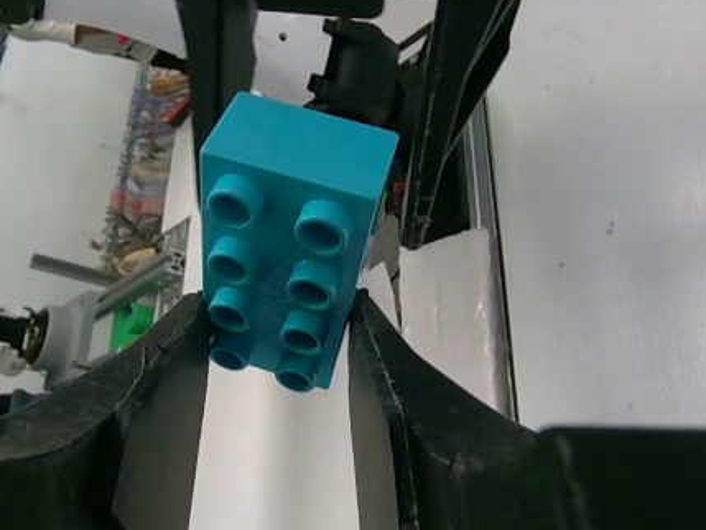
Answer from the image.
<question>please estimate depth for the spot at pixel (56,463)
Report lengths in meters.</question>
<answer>0.057 meters</answer>
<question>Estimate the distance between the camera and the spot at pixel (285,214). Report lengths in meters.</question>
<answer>0.113 meters</answer>
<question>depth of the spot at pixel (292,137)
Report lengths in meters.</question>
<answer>0.112 meters</answer>
